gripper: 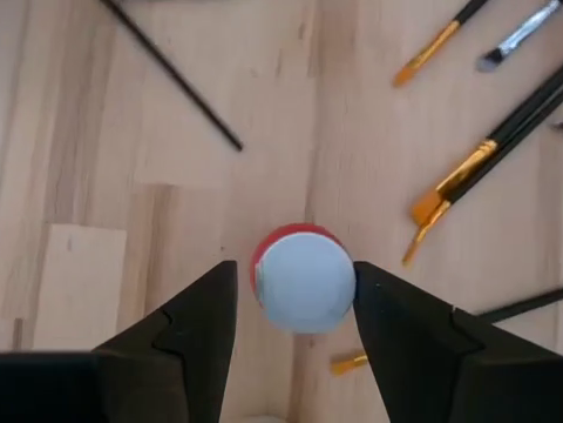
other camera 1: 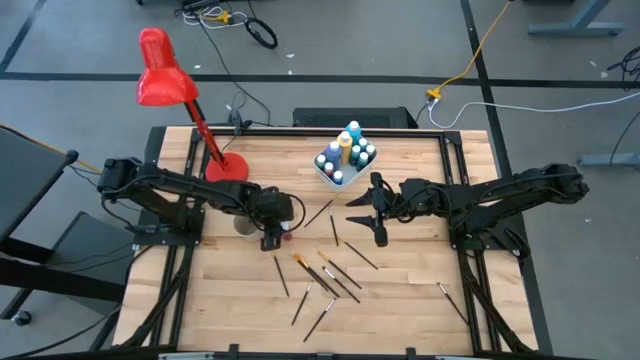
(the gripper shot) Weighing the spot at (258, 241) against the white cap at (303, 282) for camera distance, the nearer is the white cap at (303, 282).
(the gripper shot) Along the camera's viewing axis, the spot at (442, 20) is 21.5 centimetres out.
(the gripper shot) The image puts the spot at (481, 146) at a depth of 20.6 centimetres.
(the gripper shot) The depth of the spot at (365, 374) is 19.8 centimetres.
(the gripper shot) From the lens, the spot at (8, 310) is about 18.9 centimetres away.
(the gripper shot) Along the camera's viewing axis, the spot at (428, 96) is 21.1 centimetres out.
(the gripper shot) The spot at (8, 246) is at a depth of 19.1 centimetres.
